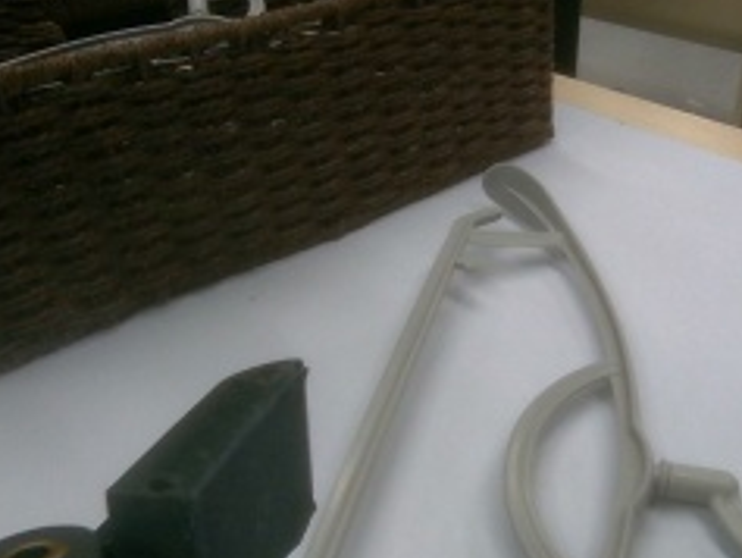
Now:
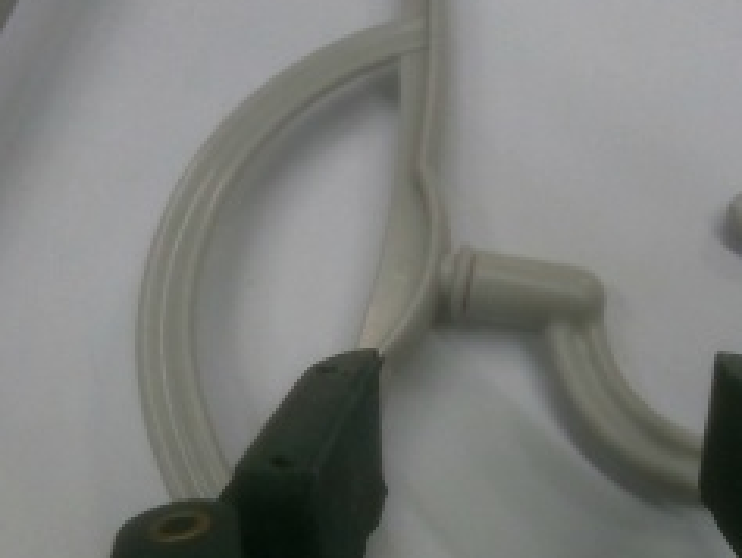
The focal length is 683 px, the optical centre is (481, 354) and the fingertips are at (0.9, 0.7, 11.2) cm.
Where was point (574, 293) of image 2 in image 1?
[723, 482]
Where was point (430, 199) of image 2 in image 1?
[641, 438]
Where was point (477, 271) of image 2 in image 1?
[672, 472]
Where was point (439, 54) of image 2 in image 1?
[631, 375]
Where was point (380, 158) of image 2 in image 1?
[602, 426]
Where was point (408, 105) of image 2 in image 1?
[619, 396]
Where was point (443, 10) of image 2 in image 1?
[626, 355]
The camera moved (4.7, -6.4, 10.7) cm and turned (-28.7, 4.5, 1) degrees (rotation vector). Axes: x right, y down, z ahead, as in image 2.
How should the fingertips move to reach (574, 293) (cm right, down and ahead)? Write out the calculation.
In image 1: (723, 482)
Lens distortion: small
Without the rotation = (723, 482) rotated by (28.7, -4.5, -1) degrees = (670, 128)
Disparity in y = 128 - 293 = -165 px
Pixels from centre = 128 - 354 = -226 px
Depth = (focal length * move down - pixels from centre * move ahead) / disparity = (683 * (-6.4) - (-226) * 10.7) / (-165) = (-4371.2 - (-2418.2)) / (-165) = -1953 / (-165) = 11.8 cm
Right of the camera = (x - centre x) * depth / focal length = (574 - 481) * 11.8 / 683 = 1.6 cm
Down from the camera = (y - centre y) * depth / focal length = (293 - 354) * 11.8 / 683 = -1.1 cm
From the fingertips = (right, down, depth) - fingertips = (1.6, -1.1, 11.8) - (0.9, 0.7, 11.2) = (0.7, -1.8, 0.6) cm
Would closing now pinch that exact spot? maybe
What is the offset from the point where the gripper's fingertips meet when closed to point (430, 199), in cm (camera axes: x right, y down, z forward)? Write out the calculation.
In image 1: (641, 438)
Lens distortion: small
Without the rotation = (641, 438) rotated by (28.7, -4.5, -1) degrees = (592, 81)
Disparity in x = 592 - 430 = 162 px
Pixels from centre = 592 - 481 = 111 px
Depth = (focal length * move right - pixels from centre * move ahead) / disparity = (683 * 4.7 - 111 * 10.7) / 162 = (3210.1 - 1187.7) / 162 = 2022.4 / 162 = 12.5 cm
Right of the camera = (x - centre x) * depth / focal length = (430 - 481) * 12.5 / 683 = -0.9 cm
Down from the camera = (y - centre y) * depth / focal length = (199 - 354) * 12.5 / 683 = -2.8 cm
From the fingertips = (right, down, depth) - fingertips = (-0.9, -2.8, 12.5) - (0.9, 0.7, 11.2) = (-1.8, -3.5, 1.3) cm
Would closing now pinch that exact spot? no
